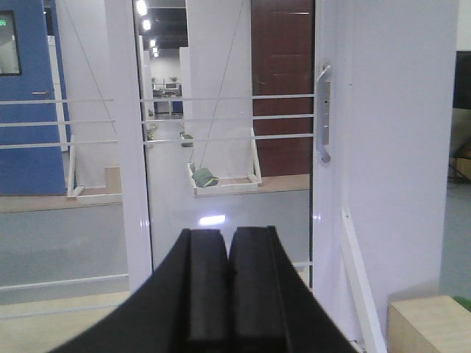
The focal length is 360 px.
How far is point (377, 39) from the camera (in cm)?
119.4
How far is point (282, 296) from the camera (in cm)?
8.1
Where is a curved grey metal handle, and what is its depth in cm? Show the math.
Pixel: (322, 92)
Opposite edges: (323, 68), (323, 162)
Span in pixels = 162 - 68 = 94 px
Actual span ~ 33.9 cm
Distance = focal length * actual span / span in pixels = 360 * 33.9 / 94 = 129.8 cm
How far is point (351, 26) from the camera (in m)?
1.149
